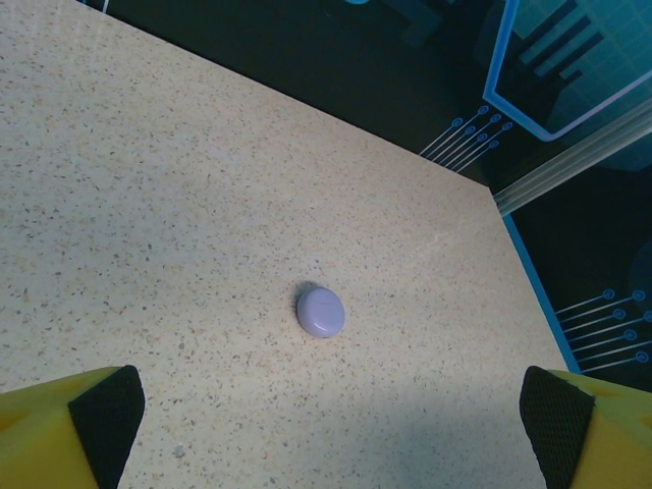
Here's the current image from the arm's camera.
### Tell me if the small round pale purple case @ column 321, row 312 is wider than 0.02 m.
yes

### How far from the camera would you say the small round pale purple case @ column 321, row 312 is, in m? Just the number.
0.366

